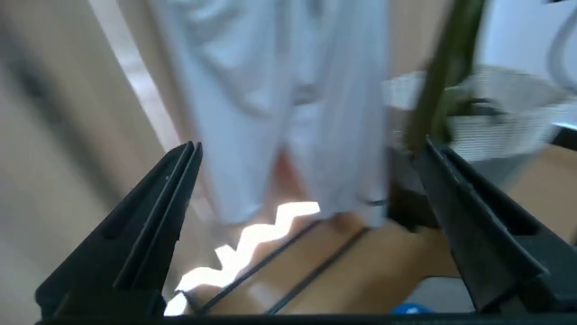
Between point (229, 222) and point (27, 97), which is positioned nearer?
point (27, 97)

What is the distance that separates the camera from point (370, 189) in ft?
2.558

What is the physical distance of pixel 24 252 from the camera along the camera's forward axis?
629 millimetres

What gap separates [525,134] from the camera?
31.74 inches

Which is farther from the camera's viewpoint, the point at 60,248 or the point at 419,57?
the point at 419,57

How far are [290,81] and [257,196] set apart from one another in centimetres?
37.6

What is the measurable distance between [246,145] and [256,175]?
3.94 inches

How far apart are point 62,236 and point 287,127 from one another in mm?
595

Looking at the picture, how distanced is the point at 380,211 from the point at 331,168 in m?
0.183

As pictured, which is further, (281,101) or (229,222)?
(229,222)

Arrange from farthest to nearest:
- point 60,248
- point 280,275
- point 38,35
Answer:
point 280,275
point 60,248
point 38,35

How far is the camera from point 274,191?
1.054m

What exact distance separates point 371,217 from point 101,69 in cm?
74.0

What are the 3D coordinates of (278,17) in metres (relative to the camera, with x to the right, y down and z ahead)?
(-0.015, -0.280, 0.573)

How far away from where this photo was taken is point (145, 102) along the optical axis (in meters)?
0.662

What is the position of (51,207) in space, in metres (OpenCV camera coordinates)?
(-0.522, 0.105, 0.646)

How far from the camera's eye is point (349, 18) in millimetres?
553

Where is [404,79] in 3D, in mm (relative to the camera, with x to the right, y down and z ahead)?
(421, -286, 1036)

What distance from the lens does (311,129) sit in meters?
0.739

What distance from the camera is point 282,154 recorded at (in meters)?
0.863

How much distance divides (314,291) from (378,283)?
0.675 ft

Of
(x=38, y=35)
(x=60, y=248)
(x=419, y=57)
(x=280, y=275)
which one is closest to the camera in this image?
(x=38, y=35)

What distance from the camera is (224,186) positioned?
82.9 centimetres
